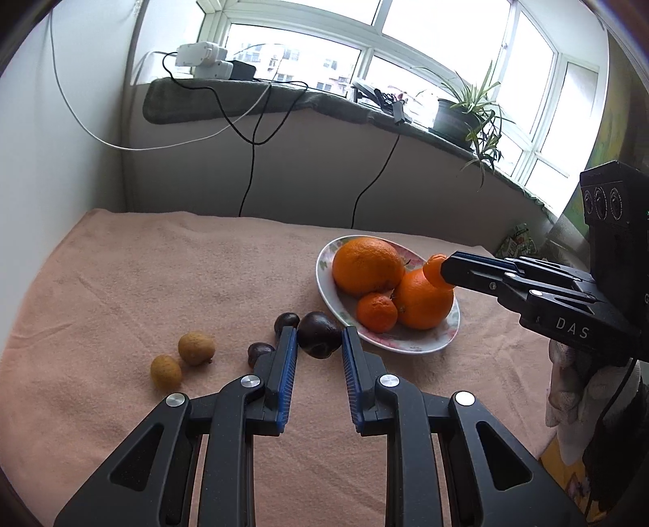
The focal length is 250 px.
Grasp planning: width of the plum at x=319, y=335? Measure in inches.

~0.9 in

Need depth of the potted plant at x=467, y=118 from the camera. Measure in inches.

~17.6 in

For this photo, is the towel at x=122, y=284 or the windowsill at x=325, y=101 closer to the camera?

The towel

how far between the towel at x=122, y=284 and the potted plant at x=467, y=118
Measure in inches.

~28.6 in

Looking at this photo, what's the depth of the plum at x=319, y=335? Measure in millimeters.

~118 mm

